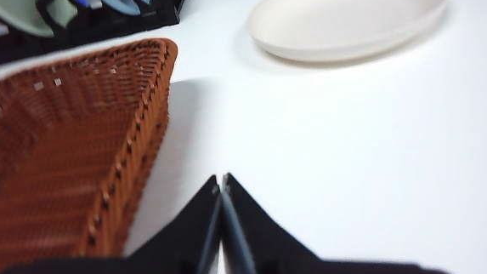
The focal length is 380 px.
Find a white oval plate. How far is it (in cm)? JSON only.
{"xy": [350, 12], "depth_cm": 43.6}
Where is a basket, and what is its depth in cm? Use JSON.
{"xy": [46, 155], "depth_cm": 36.4}
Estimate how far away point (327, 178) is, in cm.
25.7
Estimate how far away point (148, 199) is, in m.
0.287
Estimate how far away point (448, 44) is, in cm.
34.3
